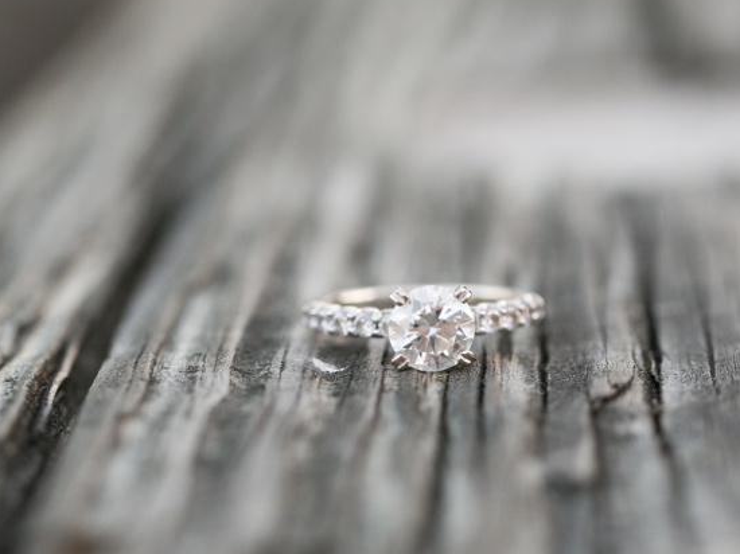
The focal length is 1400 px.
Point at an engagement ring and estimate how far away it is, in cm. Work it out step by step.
Location: (425, 318)
Endpoints: (307, 320), (541, 318)
Apparent span = sqrt((541 - 307)^2 + (320 - 318)^2) = 234 px
Physical span ≈ 2.0 cm
Depth = focal length * physical span / apparent span = 1400 * 2.0 / 234 = 12.0 cm
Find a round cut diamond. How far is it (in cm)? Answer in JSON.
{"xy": [431, 328], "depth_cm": 11.8}
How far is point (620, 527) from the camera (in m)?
0.089
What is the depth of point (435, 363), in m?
0.116
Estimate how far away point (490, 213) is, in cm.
14.7
